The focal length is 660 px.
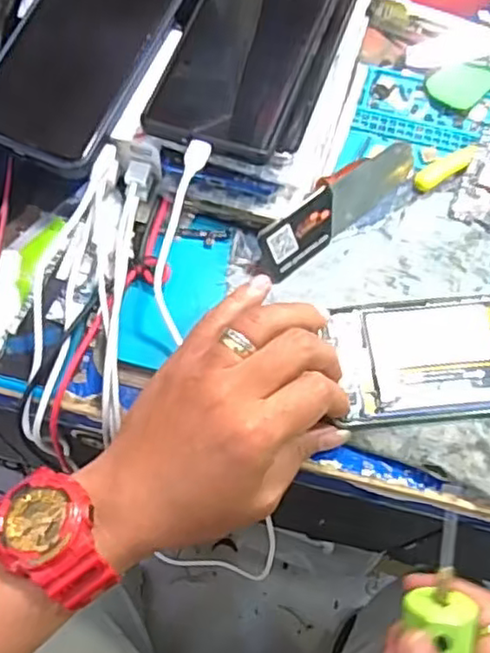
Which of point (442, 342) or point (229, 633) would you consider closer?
point (442, 342)

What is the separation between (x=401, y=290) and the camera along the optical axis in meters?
0.408

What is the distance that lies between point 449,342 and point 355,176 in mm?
116

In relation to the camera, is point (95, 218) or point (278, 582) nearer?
point (95, 218)

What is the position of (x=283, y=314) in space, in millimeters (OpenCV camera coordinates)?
(19, -5, 336)

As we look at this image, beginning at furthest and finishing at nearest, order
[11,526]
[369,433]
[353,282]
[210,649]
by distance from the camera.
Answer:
[210,649] > [353,282] > [369,433] > [11,526]

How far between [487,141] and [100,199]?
24.6 cm

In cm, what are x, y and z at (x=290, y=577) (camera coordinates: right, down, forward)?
(7.6, 42.0, 106.2)

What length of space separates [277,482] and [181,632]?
835 mm

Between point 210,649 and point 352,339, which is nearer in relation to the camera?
point 352,339

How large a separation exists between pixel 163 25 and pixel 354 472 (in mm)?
290

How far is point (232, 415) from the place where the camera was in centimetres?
30.7

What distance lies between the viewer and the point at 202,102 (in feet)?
1.795

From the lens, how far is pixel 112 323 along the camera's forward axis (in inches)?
14.98

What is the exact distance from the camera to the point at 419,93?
1.541 ft

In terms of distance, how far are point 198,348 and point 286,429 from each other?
6.5cm

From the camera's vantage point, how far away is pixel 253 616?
1.053m

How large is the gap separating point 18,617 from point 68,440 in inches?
5.91

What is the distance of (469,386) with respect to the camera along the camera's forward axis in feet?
1.220

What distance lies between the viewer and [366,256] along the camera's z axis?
0.417 metres

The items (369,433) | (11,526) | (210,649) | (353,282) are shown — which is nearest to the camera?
(11,526)

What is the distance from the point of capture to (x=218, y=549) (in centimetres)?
110.0

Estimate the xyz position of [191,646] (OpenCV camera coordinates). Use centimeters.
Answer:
(-8.9, 53.4, 103.9)
